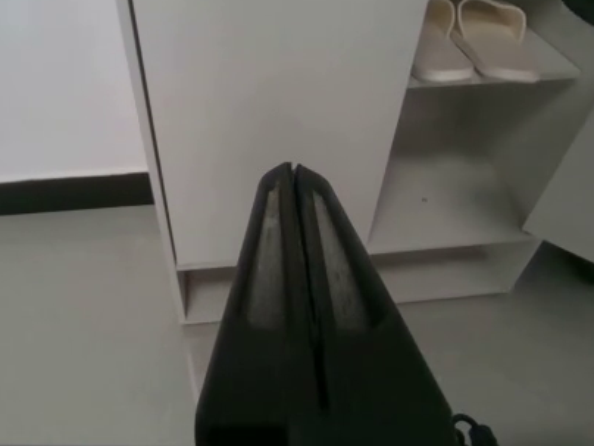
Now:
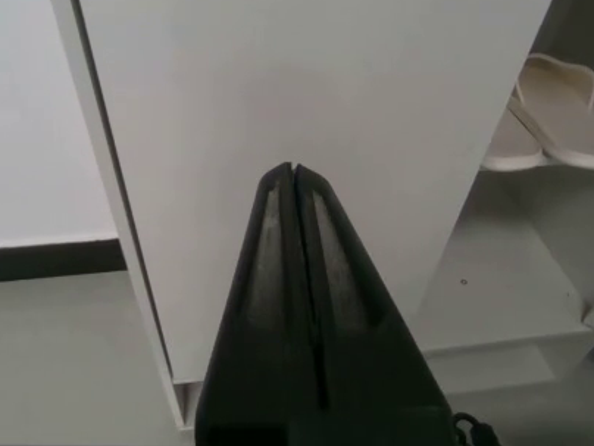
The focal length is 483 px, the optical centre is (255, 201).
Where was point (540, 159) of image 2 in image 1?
[471, 74]
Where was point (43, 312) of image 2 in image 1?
[64, 236]
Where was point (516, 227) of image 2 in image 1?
[472, 159]
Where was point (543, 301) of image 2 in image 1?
[490, 213]
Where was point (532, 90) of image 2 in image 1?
[472, 27]
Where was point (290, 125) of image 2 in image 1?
[270, 14]
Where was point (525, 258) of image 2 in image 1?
[478, 182]
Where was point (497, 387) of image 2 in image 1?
[455, 295]
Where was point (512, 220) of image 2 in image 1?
[469, 153]
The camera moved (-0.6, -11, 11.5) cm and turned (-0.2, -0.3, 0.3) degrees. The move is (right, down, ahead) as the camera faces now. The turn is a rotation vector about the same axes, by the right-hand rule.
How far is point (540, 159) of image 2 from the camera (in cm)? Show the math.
Same point in image 1: (471, 74)
Lens distortion: small
Corrected for the turn = (471, 74) rotated by (0.2, 0.3, -0.3) degrees = (474, 71)
Disparity in y = 71 − 159 = -88 px
Pixels from centre = 71 − 201 = -130 px
Depth = (focal length × move down − pixels from centre × move ahead) ÷ disparity = (483 × (-11) − (-130) × 11.5) ÷ (-88) = (-5313 − (-1495)) ÷ (-88) = -3818 ÷ (-88) = 43.4 cm
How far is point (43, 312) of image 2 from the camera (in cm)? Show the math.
Same point in image 1: (64, 236)
Lens distortion: small
Corrected for the turn = (64, 236) rotated by (0.2, 0.3, -0.3) degrees = (67, 235)
Disparity in y = 235 − 312 = -77 px
Pixels from centre = 235 − 201 = 34 px
Depth = (focal length × move down − pixels from centre × move ahead) ÷ disparity = (483 × (-11) − 34 × 11.5) ÷ (-77) = (-5313 − 391) ÷ (-77) = -5704 ÷ (-77) = 74.1 cm
